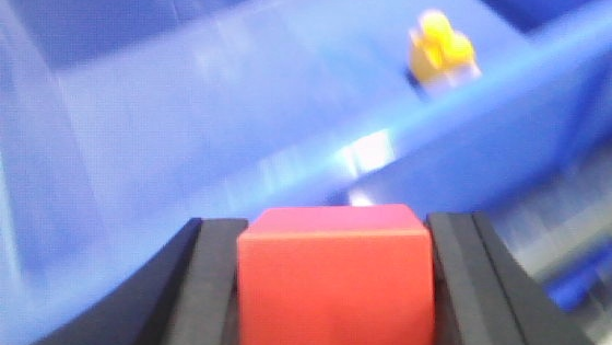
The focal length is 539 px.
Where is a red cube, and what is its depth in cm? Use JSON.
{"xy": [333, 292], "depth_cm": 9.6}
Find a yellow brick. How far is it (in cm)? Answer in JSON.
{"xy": [439, 53], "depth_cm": 45.1}
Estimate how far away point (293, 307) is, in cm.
9.6
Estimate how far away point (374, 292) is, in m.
0.096
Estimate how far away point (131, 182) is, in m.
0.420
